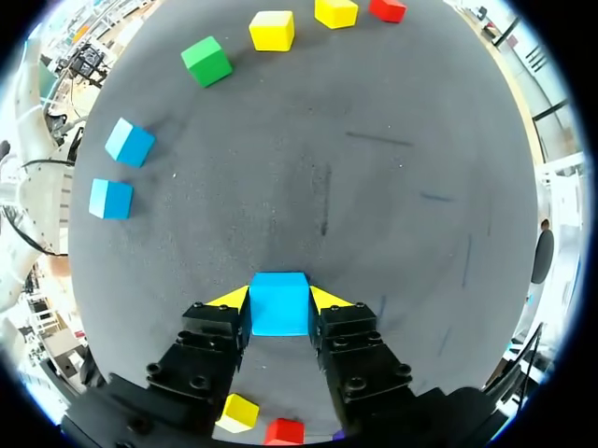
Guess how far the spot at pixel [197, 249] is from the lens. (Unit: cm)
12.7 centimeters
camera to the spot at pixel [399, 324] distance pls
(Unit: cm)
11.3 centimeters
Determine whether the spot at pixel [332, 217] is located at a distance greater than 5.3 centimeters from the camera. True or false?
True
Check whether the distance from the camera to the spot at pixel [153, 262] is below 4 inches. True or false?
False
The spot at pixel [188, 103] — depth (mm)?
131 millimeters
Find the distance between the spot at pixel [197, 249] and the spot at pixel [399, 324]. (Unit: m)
0.158 meters
